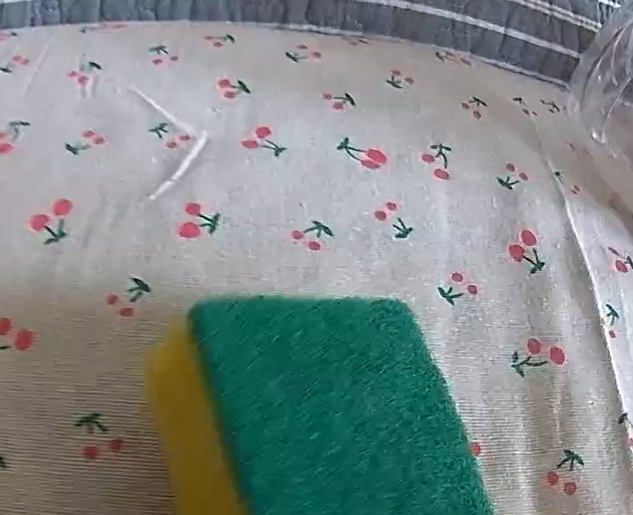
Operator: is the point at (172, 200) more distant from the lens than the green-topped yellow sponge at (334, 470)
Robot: yes
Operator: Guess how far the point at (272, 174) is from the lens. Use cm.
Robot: About 17.5 cm.
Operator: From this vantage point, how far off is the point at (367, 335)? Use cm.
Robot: Roughly 11.4 cm from the viewpoint.
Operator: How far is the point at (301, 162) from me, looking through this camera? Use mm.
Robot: Roughly 181 mm.
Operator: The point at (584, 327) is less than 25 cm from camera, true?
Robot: yes
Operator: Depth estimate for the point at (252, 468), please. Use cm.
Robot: Around 8.6 cm.
